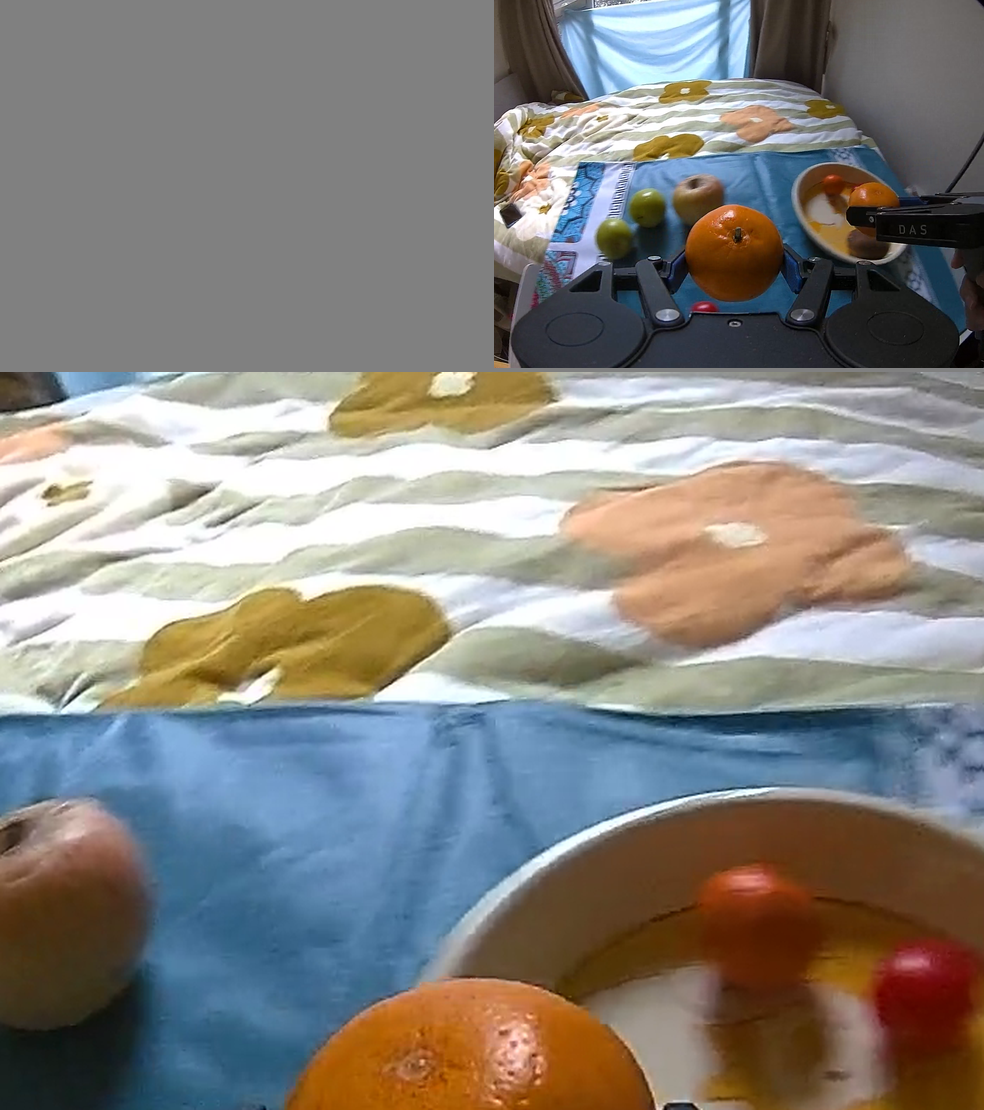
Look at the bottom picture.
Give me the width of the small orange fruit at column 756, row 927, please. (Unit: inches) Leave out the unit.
1.3

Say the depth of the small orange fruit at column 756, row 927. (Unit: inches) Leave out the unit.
10.8

